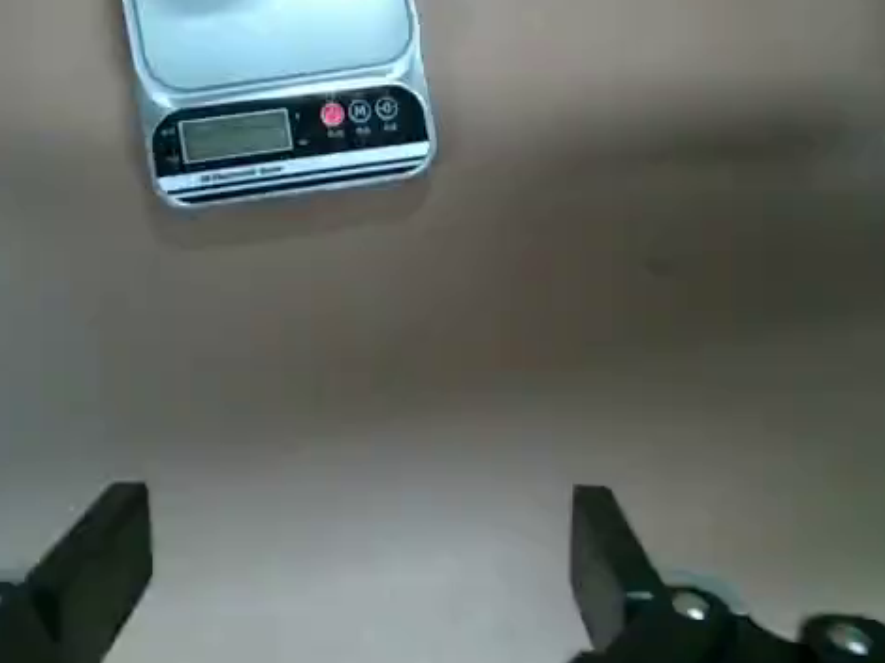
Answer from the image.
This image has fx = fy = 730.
[INFO] sideways and up-down gripper shift to the narrow black control strip (metres; use signs: + is left and down): [+0.053, -0.083]
[INFO] the narrow black control strip observed depth (metres): 0.378
